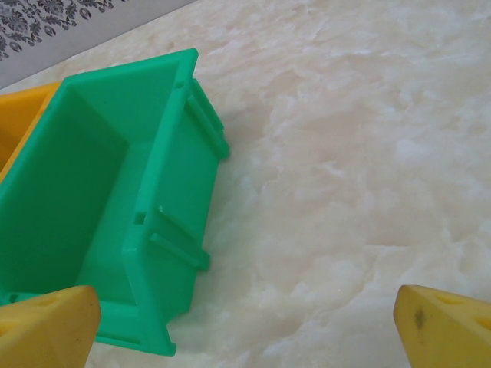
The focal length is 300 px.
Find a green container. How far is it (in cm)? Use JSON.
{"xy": [106, 189], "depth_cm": 26.1}
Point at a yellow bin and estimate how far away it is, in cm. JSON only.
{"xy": [23, 107], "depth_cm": 26.2}
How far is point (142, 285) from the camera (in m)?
0.142
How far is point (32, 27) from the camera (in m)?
0.410
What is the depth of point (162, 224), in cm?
15.3
